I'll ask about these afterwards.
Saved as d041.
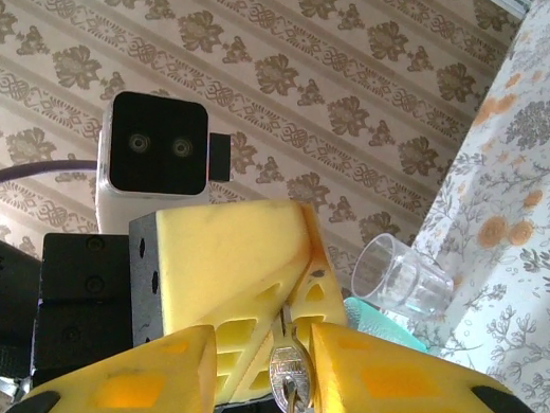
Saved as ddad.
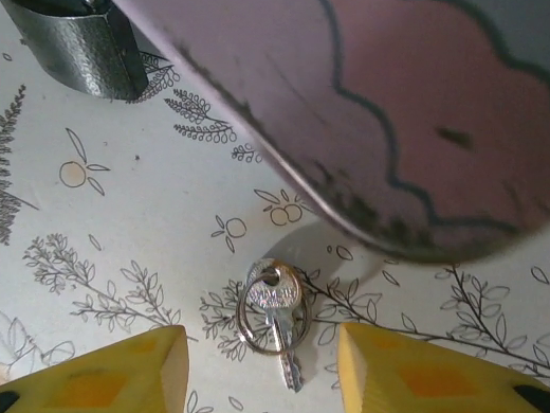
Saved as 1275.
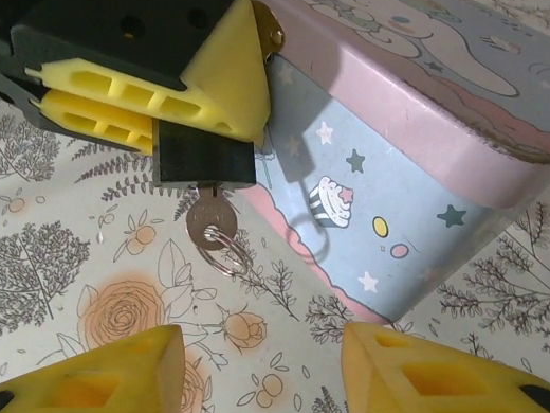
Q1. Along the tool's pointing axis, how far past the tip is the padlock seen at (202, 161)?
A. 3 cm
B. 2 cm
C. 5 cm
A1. C. 5 cm

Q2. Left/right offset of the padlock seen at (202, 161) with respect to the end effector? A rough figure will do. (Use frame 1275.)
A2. left by 2 cm

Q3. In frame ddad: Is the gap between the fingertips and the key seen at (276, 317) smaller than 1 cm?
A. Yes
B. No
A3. B. No

